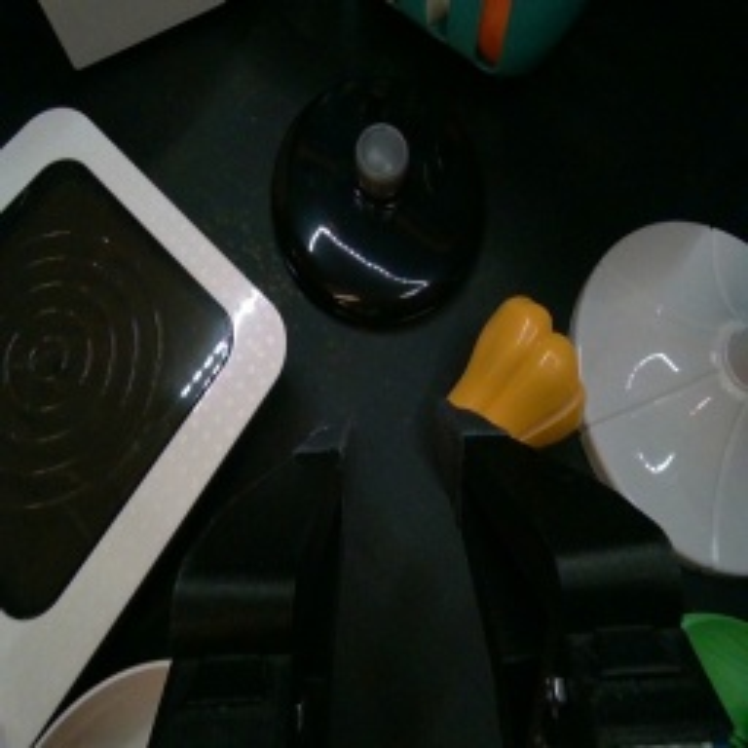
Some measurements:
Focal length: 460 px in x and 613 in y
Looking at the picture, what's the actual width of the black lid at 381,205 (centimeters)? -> Probably around 10.6 centimeters.
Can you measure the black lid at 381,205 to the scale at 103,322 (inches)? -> Roughly 5.1 inches.
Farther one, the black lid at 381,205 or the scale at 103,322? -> Probably the black lid.
